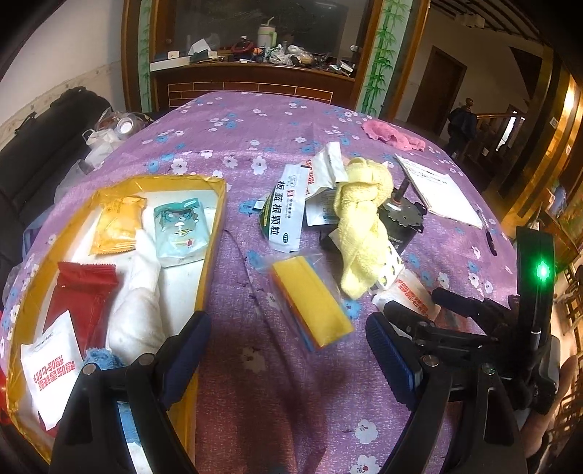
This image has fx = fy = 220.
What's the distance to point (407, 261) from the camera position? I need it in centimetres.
~24.6 cm
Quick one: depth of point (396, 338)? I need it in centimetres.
~8.6 cm
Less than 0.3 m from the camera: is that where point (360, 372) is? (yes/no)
yes
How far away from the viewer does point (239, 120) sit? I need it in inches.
~17.4 in
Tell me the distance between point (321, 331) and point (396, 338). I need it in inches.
~3.1 in
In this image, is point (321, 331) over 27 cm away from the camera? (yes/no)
no
